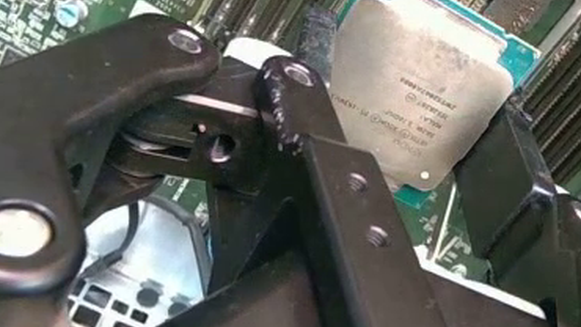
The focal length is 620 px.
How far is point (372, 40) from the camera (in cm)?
13.9
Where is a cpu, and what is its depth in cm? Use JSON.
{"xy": [432, 98], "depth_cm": 14.6}
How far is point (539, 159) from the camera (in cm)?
13.4
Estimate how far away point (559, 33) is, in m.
0.237
